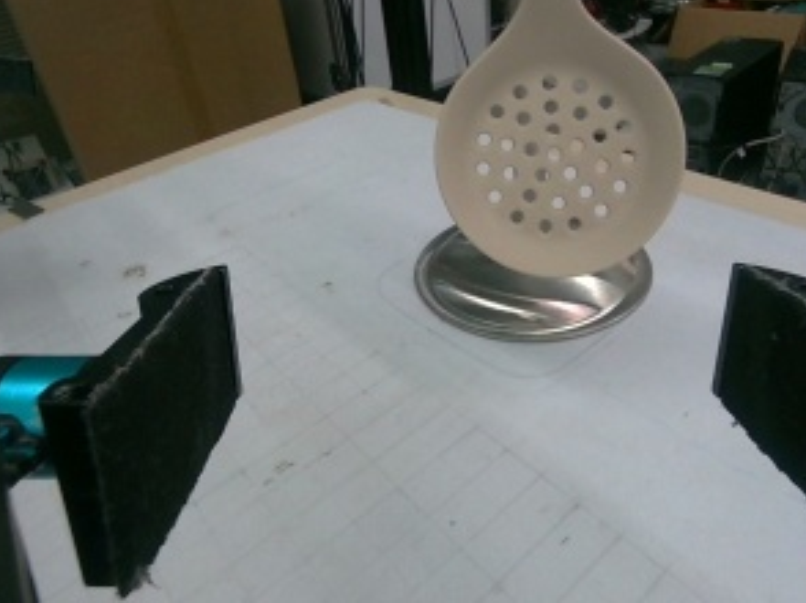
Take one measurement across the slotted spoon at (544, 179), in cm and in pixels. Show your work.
True size: about 10.0 cm
Opposite edges: (499, 262), (621, 41)
Size in pixels = sqrt((621 - 499)^2 + (262 - 41)^2) = 252 px
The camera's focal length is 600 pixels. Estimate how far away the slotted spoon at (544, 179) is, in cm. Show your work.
Depth = focal length * true size / size in pixels = 600 * 10.0 / 252 = 23.8 cm
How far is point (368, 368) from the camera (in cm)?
32.0
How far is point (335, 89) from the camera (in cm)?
233.0
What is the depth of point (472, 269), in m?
0.376
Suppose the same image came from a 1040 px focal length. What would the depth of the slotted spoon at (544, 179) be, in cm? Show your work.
Depth = focal length * true size / size in pixels = 1040 * 10.0 / 252 = 41.3 cm
